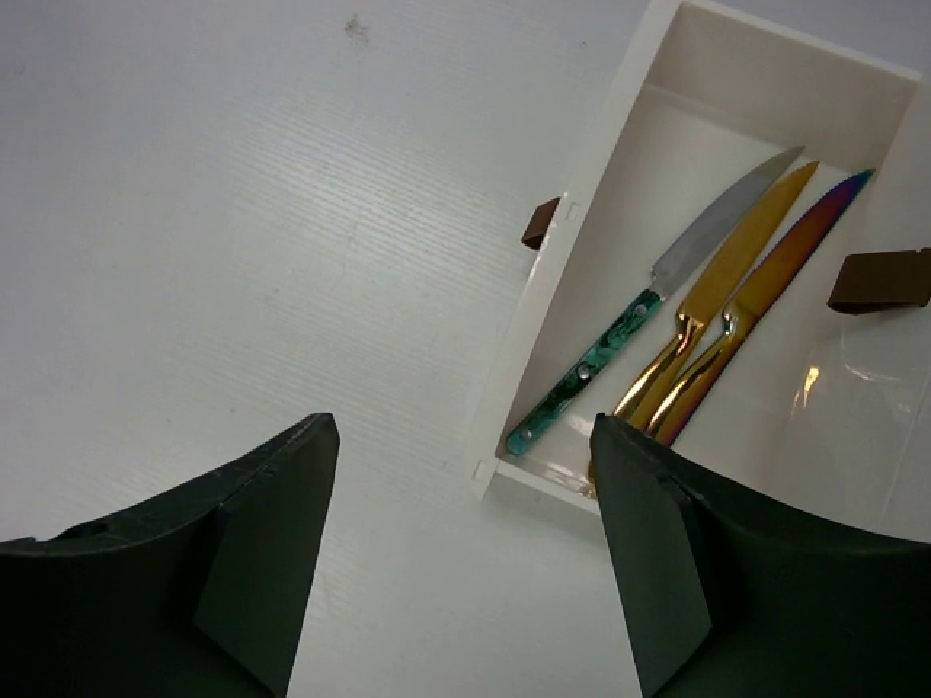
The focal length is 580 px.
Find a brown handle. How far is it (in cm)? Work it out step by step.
Pixel: (540, 224)
Edge pixels: (528, 247), (548, 201)
Apparent size = √((548 - 528)² + (247 - 201)²) = 50 px
Real size ≈ 2.5 cm
Distance from the camera = focal length × real size / apparent size = 580 × 2.5 / 50 = 29.0 cm
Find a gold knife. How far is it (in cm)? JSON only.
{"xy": [713, 297], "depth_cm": 31.7}
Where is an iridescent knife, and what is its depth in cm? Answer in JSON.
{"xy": [771, 268], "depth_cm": 31.6}
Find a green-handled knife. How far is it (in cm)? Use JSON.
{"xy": [639, 311], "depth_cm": 31.5}
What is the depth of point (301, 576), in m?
0.121
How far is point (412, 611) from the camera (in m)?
0.314
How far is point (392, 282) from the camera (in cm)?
33.5
